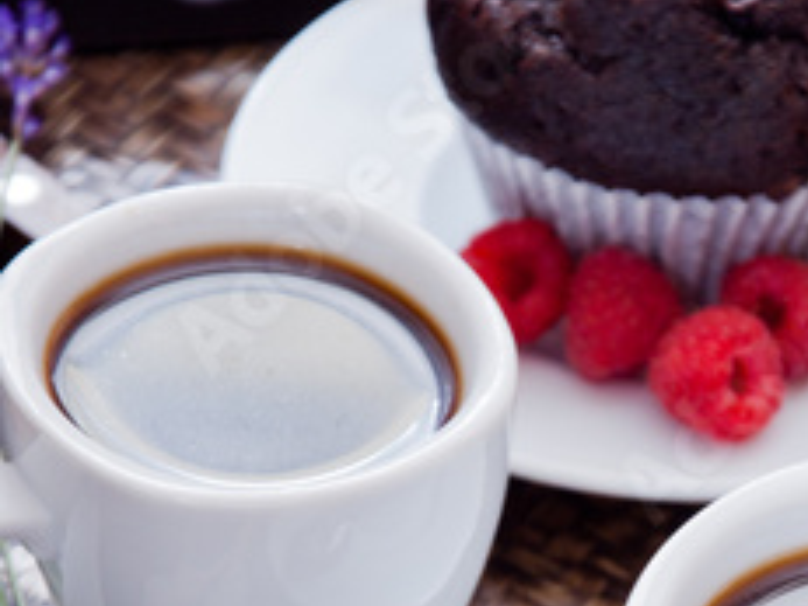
Quick check: the raspberry @ [718, 373] wider than 2 inches? True or false? False
how far is the chocolate muffin @ [683, 29] from the muffin paper liner @ [683, 218] in real life
(in inches) 1.1 inches
How far does the muffin paper liner lie from the point of view of this shot? (in inches) 20.2 inches
